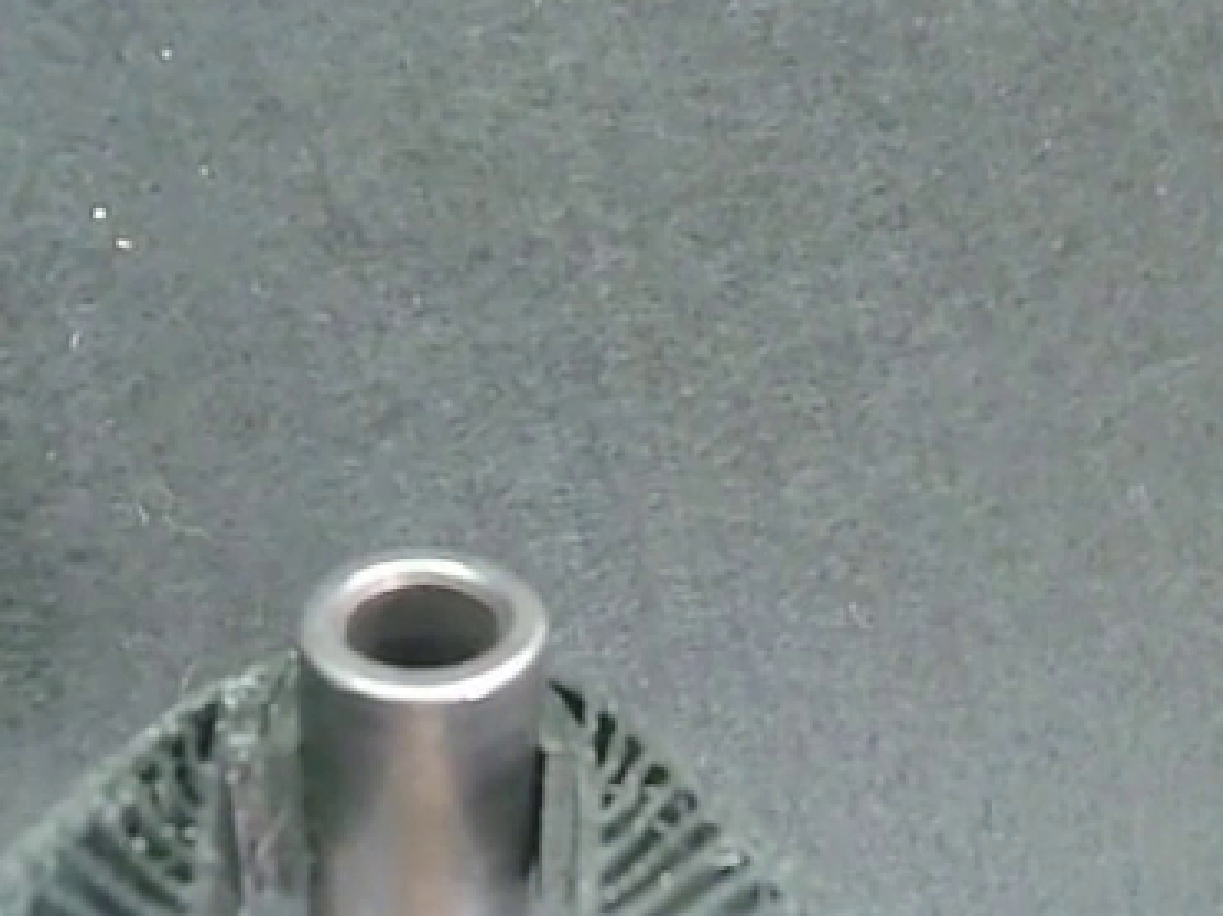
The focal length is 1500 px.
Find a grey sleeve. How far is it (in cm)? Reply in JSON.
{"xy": [421, 841], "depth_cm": 11.7}
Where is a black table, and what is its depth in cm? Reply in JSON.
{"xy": [894, 130], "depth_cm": 21.1}
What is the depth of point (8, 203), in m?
0.168
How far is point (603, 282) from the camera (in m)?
0.194
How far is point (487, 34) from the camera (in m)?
0.191
